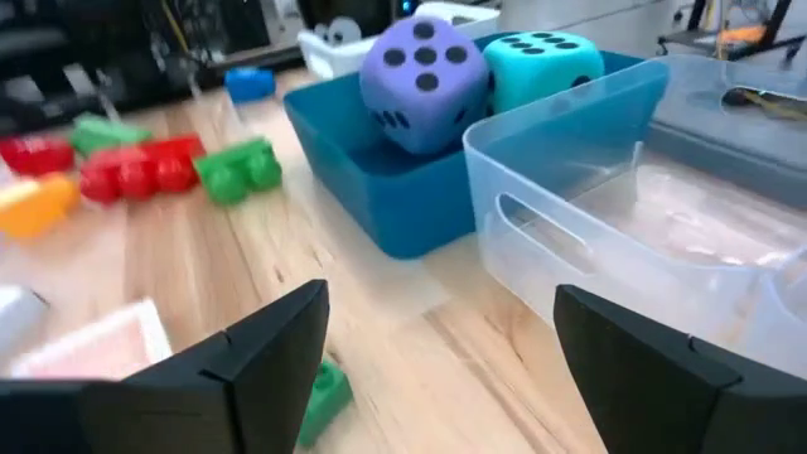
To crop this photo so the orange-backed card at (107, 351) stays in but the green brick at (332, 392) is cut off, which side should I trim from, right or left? right
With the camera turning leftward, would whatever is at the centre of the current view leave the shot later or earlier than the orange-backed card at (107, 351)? earlier
